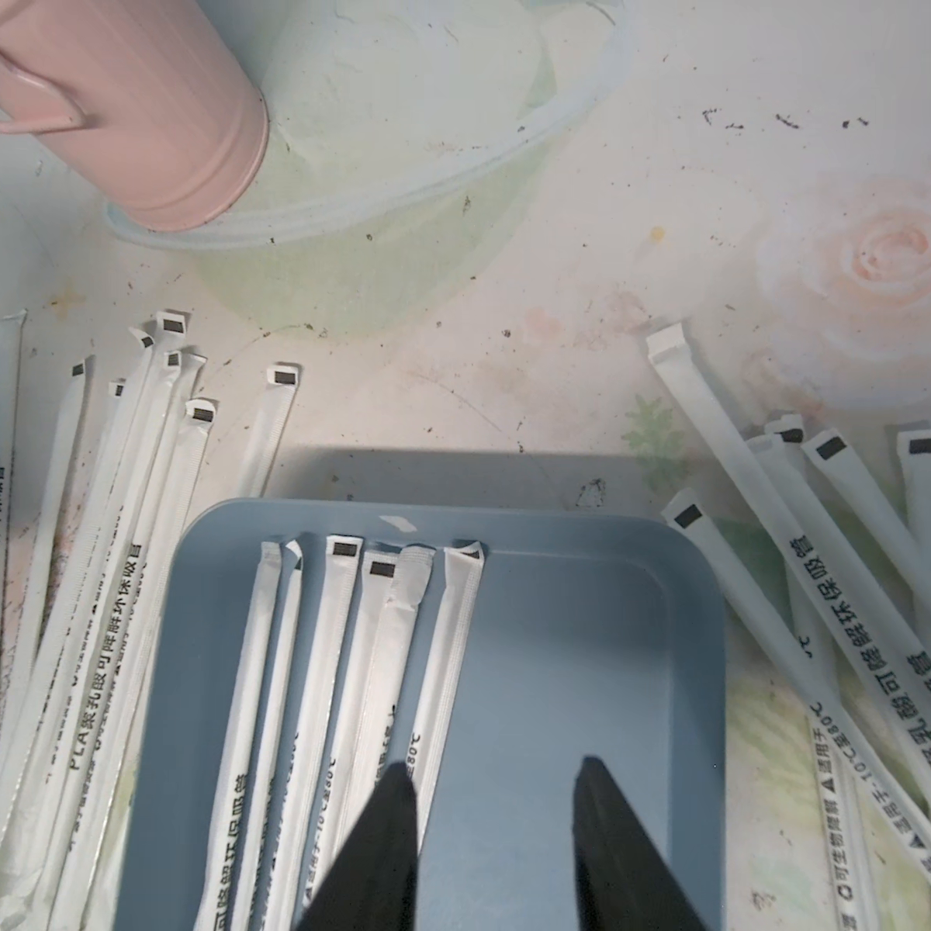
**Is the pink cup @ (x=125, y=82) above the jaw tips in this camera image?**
Yes.

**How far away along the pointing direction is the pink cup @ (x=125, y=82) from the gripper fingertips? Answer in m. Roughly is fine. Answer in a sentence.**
Looking down the gripper's axis, the fingertips are behind the pink cup @ (x=125, y=82) by 0.19 m.

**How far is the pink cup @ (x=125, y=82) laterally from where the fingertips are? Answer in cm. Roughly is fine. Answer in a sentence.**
Lining my fingers up with the pink cup @ (x=125, y=82) takes a sideways move of 14 cm left.

